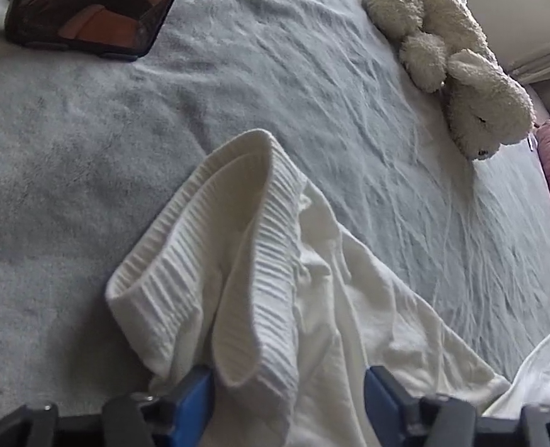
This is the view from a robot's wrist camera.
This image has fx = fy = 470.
Under 8.5 centimetres from the camera, the spot at (135, 280)?
=> no
From the camera's point of view, is the spot at (425, 131) or the spot at (290, 212) farther away?
=> When the spot at (290, 212) and the spot at (425, 131) are compared by camera distance, the farther is the spot at (425, 131).
Which is the more faraway one, the spot at (80, 298) or the spot at (4, 356)?
=> Of the spot at (80, 298) and the spot at (4, 356), the one farther from the camera is the spot at (80, 298).
From where this photo was taken, how far away is the spot at (96, 40) (centimetres)?
=> The photo places the spot at (96, 40) at a depth of 18.6 centimetres.
Tell me how far it is between the spot at (80, 298) and the spot at (425, 131). Use centimetres.
=> Measured in 3D, the distance from the spot at (80, 298) to the spot at (425, 131) is 41.7 centimetres.
Compute the depth of the spot at (548, 56) in camera coordinates. Use centimetres.
=> The depth at the spot at (548, 56) is 199.1 centimetres.
Please compute the straight-line distance between the spot at (290, 212) and the spot at (135, 280). Use centimetres.
=> A string stretched from the spot at (290, 212) to the spot at (135, 280) would measure 7.3 centimetres.
